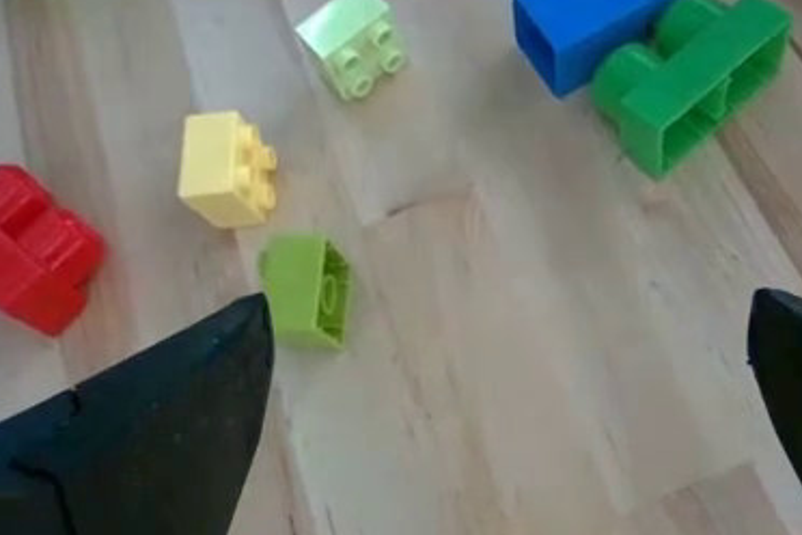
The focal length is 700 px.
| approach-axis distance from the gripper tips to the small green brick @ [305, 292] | 10 centimetres |
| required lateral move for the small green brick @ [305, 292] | left |
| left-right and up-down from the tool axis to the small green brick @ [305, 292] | 6 centimetres to the left; 4 centimetres down |
